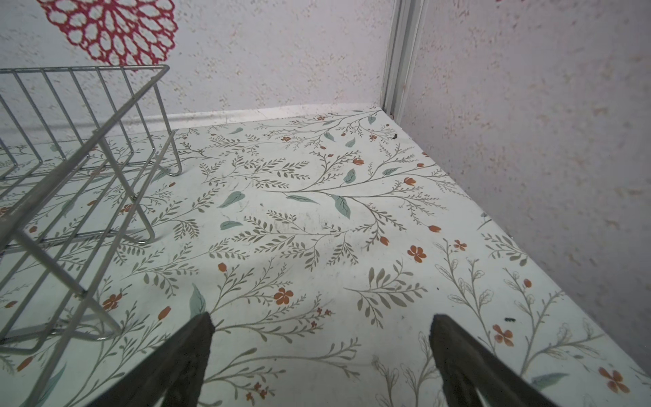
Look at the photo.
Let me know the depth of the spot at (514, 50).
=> 25.7 centimetres
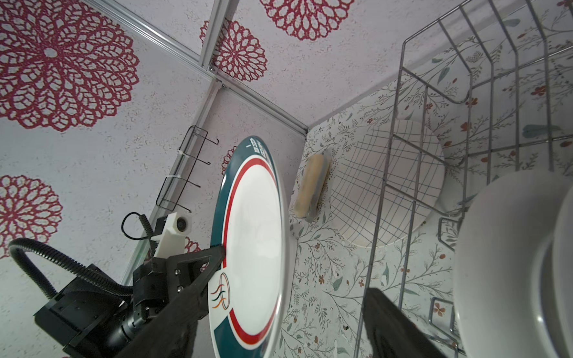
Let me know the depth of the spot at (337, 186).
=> 54.7 centimetres
